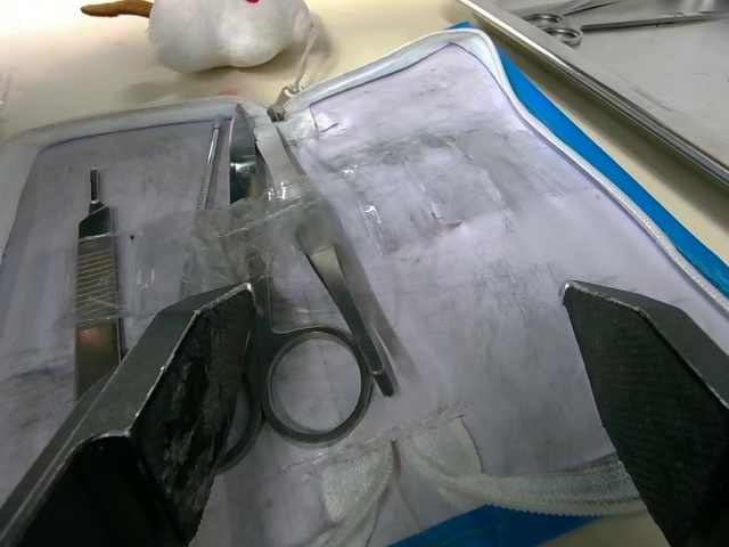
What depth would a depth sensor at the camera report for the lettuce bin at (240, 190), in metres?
This photo doesn't show any lettuce bin.

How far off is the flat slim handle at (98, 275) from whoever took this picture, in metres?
Roughly 0.110 metres.

